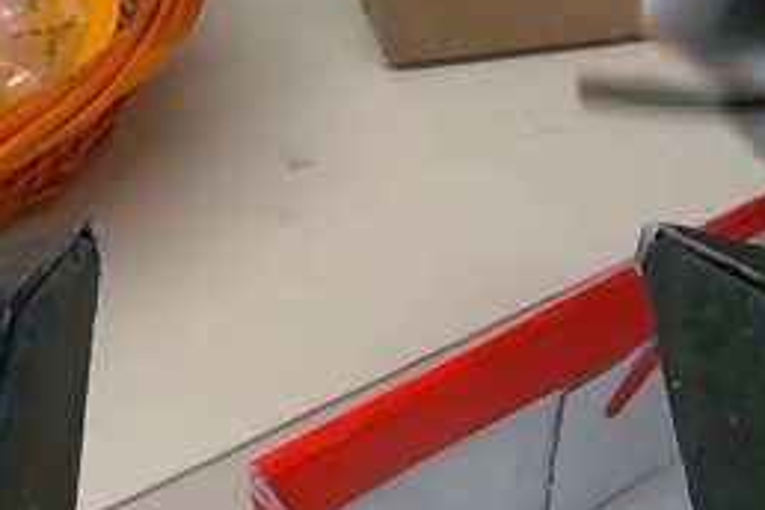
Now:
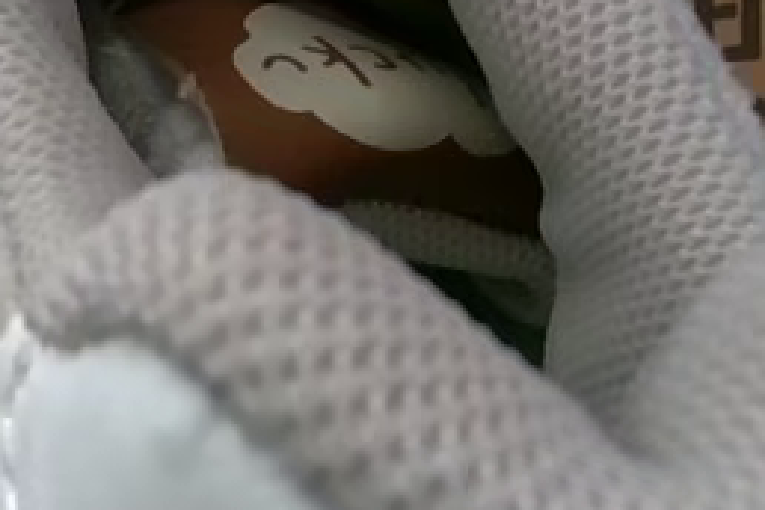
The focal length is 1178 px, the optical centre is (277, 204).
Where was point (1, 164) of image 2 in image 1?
moved
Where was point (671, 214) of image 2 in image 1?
out of view
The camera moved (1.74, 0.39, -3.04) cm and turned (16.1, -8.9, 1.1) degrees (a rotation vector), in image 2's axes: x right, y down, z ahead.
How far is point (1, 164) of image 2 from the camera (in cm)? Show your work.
Match in image 1: it moved, so can't triangulate
Depth by eye ≈ 6.1 cm
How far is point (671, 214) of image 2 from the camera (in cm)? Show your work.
Match in image 1: out of view, so can't triangulate
Depth by eye ≈ 6.4 cm
